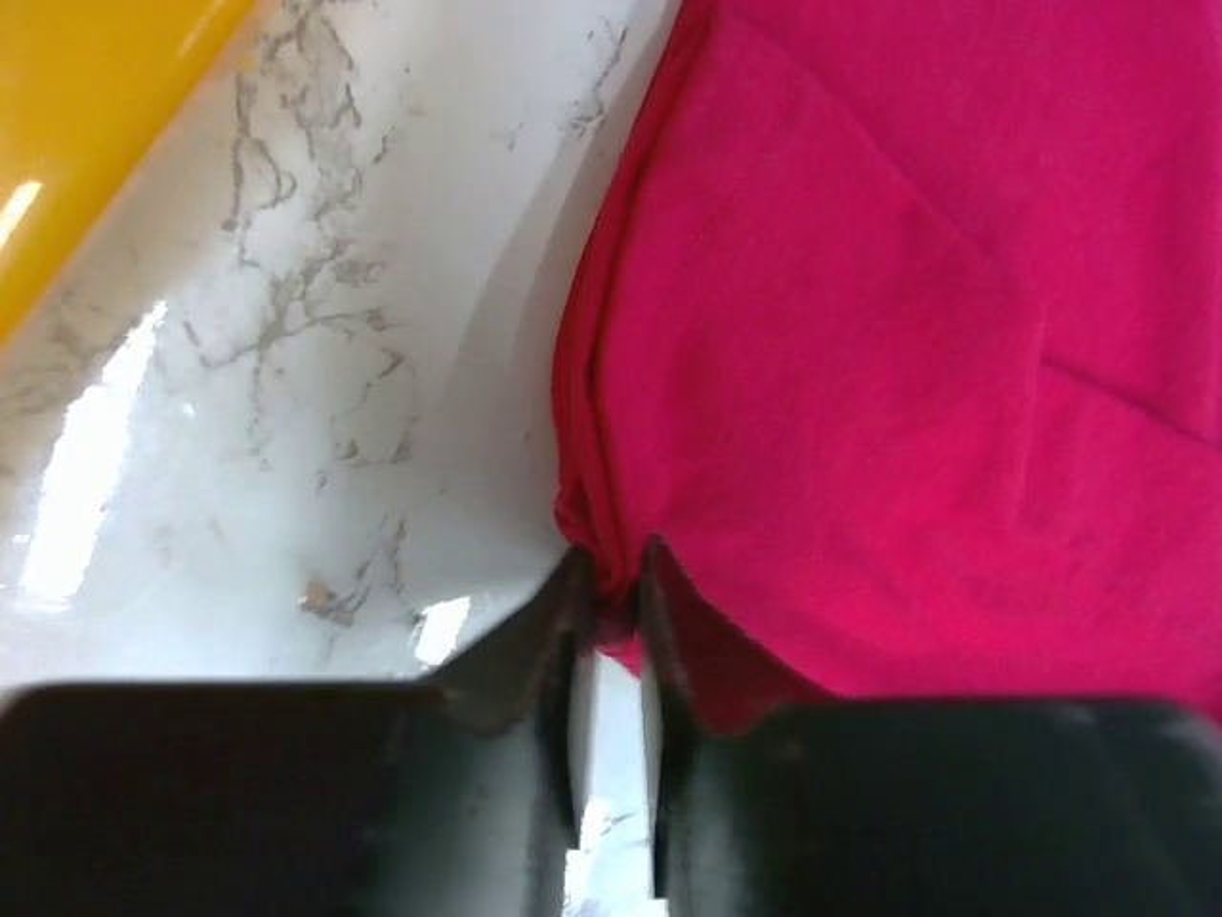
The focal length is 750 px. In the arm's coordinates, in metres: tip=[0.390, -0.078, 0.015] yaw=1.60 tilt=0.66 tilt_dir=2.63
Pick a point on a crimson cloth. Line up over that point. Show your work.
Crimson cloth: at (888, 348)
Spot straight below the gripper: (613, 555)
Offset right in the image ~ 0.061 m
Offset up in the image ~ 0.038 m
Image right, in the arm's axes = (cos(yaw), sin(yaw)) = (cos(1.60), sin(1.60)) = (-0.029, 1.000)
Image up, in the arm's axes = (-sin(yaw), cos(yaw)) = (-1.000, -0.029)
Move = offset right * image right + offset up * image up = 0.061 * (-0.029, 1.000) + 0.038 * (-1.000, -0.029) = (-0.040, 0.060) m
Target = tip + move = (0.390, -0.078) + (-0.040, 0.060) = (0.350, -0.018) m
Distance to move = sqrt((-0.040)**2 + 0.060**2) = 0.072 m
Lined up before the move (within 0.02 m)? 0.072 >= 0.02, so no
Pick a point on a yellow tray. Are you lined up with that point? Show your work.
Yellow tray: at (96, 71)
Spot straight below the gripper: (613, 555)
Offset right in the image ~ -0.072 m
Offset up in the image ~ 0.083 m
Image right, in the arm's axes = (cos(yaw), sin(yaw)) = (cos(1.60), sin(1.60)) = (-0.029, 1.000)
Image up, in the arm's axes = (-sin(yaw), cos(yaw)) = (-1.000, -0.029)
Move = offset right * image right + offset up * image up = -0.072 * (-0.029, 1.000) + 0.083 * (-1.000, -0.029) = (-0.081, -0.074) m
Target = tip + move = (0.390, -0.078) + (-0.081, -0.074) = (0.309, -0.152) m
Distance to move = sqrt((-0.081)**2 + (-0.074)**2) = 0.110 m
Lined up (within 0.02 m)? 0.110 >= 0.02, so no
